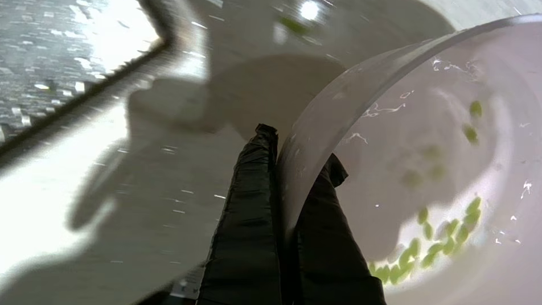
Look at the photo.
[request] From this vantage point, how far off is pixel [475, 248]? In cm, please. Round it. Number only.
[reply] 19
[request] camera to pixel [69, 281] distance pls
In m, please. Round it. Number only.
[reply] 0.21
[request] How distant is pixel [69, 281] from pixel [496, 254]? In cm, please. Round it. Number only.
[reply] 24
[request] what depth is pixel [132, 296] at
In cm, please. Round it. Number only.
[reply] 23
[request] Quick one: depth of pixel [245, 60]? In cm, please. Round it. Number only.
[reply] 21
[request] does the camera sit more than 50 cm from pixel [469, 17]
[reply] No
